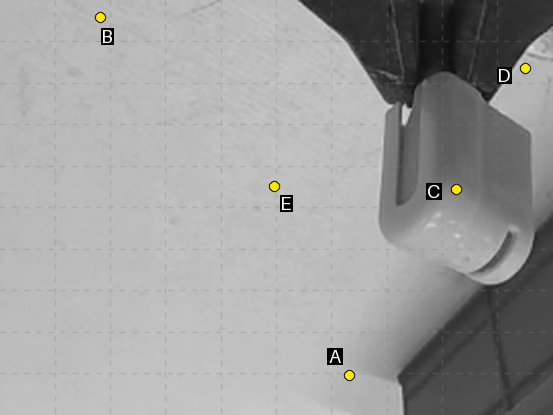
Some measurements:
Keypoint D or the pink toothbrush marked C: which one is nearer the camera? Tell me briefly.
The pink toothbrush marked C, I think.
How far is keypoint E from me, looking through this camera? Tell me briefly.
Depth: 37.1 cm.
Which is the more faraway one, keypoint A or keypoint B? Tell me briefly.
Keypoint A is further away.
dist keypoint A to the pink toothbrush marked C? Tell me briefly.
It comes to 36.7 cm.
